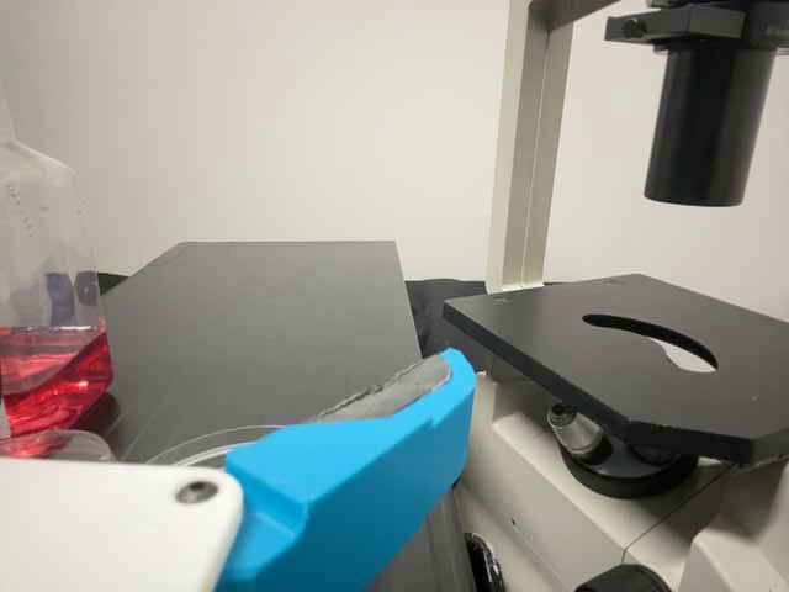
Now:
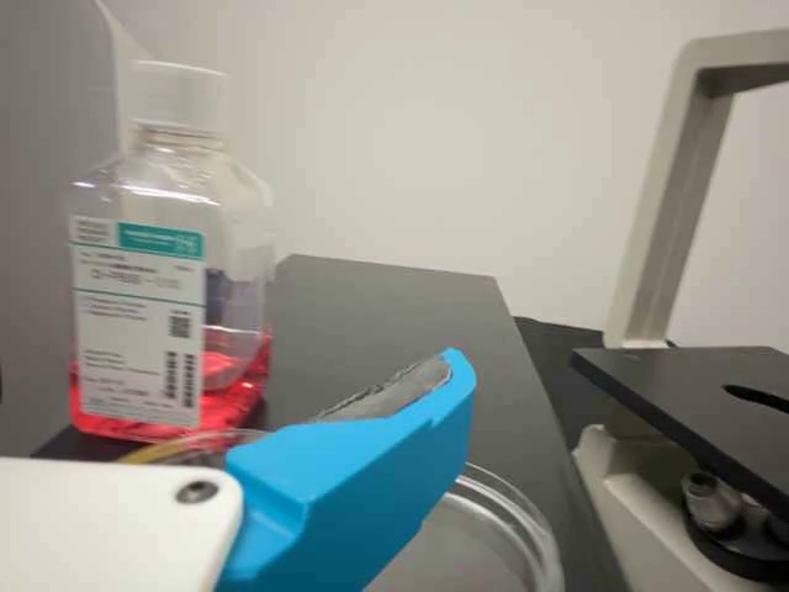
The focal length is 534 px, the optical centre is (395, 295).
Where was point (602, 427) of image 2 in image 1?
[484, 373]
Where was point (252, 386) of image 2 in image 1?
[87, 385]
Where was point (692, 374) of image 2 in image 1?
[556, 309]
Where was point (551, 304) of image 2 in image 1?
[473, 263]
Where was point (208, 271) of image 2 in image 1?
out of view
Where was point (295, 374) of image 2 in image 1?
[153, 366]
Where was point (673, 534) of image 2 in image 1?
[553, 466]
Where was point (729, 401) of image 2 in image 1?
[588, 331]
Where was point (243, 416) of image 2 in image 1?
[74, 417]
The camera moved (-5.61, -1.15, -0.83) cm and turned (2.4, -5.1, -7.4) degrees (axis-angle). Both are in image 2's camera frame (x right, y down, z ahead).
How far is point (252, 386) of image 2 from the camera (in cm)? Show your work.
In image 1: (87, 385)
Lens distortion: small
With the camera's turn undone = (87, 385) rotated by (-2.4, 5.1, 7.4) degrees = (136, 367)
Parallax in x = 136 - 252 = -116 px
Pixels from centre = 136 - 395 = -259 px
Depth = (focal length * move right - pixels from centre * move ahead) / parallax = (534 * (-5.61) - (-259) * (-0.83)) / (-116) = (-2995.74 - 214.97) / (-116) = -3210.71 / (-116) = 27.7 cm
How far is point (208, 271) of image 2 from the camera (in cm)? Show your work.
In image 1: out of view, so can't triangulate
Estimated depth ≈ 22.4 cm
